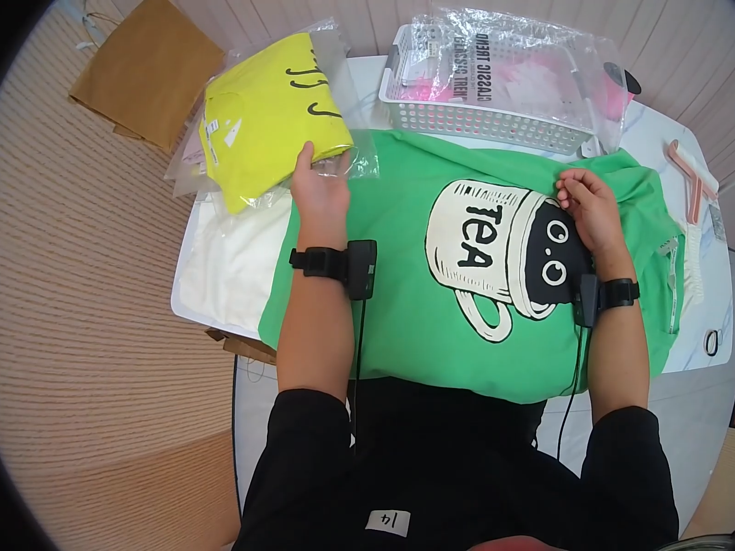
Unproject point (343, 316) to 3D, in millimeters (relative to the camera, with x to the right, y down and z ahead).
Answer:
(-28, 47, 327)

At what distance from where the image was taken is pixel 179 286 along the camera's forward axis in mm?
421

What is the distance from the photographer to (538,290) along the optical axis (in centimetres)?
31.7

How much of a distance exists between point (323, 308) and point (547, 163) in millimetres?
367

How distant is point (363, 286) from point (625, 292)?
327 mm

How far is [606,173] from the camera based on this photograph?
0.947 feet

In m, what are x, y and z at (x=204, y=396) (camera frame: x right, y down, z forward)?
(-0.673, 0.487, 0.943)

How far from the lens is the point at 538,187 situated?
33.7 centimetres

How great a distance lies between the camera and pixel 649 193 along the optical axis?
251 millimetres

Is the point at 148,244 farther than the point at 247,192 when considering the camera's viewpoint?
Yes

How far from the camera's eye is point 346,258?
1.064 ft

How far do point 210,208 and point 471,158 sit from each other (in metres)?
0.445

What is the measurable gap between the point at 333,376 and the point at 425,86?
475 millimetres

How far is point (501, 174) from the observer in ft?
1.153

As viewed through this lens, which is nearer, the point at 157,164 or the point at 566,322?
the point at 566,322

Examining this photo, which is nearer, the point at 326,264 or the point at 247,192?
the point at 326,264

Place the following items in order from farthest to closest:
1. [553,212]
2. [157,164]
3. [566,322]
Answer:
[157,164], [553,212], [566,322]

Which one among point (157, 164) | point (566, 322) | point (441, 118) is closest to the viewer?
point (566, 322)

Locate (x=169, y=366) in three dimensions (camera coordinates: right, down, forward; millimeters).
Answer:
(-704, 317, 781)

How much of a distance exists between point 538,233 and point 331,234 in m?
0.271

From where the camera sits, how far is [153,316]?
0.721 m

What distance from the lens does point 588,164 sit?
311 millimetres

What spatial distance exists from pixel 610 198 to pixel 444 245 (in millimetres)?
241
